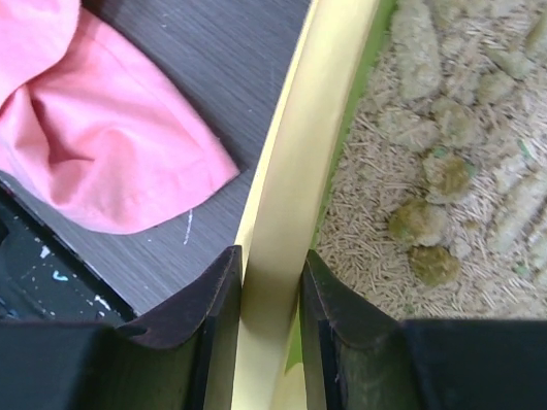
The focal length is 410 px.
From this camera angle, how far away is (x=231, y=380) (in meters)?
0.114

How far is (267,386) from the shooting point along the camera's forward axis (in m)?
0.130

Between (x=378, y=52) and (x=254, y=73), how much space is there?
0.241 ft

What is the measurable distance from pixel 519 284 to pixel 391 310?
2.61 inches

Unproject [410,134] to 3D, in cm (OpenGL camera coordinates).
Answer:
(6.9, 3.6, -20.5)

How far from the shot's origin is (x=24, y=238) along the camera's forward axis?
29.5 cm

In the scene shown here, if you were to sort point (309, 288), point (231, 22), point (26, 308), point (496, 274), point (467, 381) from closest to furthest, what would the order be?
point (467, 381), point (309, 288), point (496, 274), point (231, 22), point (26, 308)

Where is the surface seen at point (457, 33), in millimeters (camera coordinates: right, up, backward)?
(89, 83, -194)

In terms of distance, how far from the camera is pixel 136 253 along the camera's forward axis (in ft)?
0.891

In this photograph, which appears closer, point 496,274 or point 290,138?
point 290,138

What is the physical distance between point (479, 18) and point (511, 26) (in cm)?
1.5

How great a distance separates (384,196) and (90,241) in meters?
0.199

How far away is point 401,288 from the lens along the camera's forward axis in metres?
0.221

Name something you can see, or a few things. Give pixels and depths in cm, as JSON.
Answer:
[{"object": "litter box", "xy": [292, 111], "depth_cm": 10.4}]

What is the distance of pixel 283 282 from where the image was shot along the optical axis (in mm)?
121

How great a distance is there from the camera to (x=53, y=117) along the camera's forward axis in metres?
0.254

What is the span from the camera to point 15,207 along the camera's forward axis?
0.983 feet

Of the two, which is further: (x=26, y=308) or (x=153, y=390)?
(x=26, y=308)
